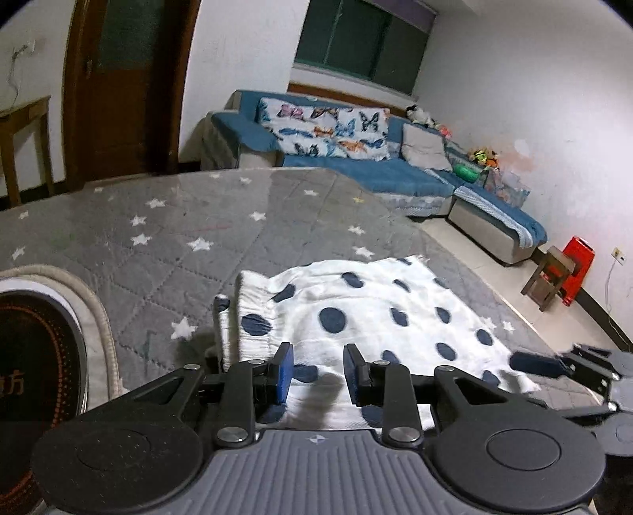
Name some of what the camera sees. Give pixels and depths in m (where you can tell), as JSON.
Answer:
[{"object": "blue sofa", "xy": [356, 170], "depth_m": 1.824}, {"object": "red stool", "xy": [578, 266]}]

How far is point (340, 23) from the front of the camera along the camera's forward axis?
7.204ft

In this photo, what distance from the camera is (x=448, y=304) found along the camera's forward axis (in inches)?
11.34

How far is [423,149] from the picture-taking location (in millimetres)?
2550

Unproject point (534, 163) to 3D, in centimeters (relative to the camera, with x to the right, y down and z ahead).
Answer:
(210.6, -110.5, 215.3)

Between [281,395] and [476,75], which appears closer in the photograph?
[281,395]

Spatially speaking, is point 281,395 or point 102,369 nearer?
point 281,395

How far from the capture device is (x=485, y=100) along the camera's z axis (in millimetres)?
2391

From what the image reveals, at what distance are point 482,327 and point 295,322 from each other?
196 millimetres

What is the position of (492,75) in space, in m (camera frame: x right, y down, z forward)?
(1.865, -2.167, 2.206)

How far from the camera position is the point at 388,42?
2552mm

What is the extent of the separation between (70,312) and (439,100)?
380.4 cm

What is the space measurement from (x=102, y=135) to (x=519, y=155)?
366.4 centimetres

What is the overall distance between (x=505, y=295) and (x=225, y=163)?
6.373ft

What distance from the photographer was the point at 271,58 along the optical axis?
5.415 feet

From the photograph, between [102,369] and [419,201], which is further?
[419,201]

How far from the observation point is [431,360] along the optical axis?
0.214 m

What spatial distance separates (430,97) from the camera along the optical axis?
2.955 metres
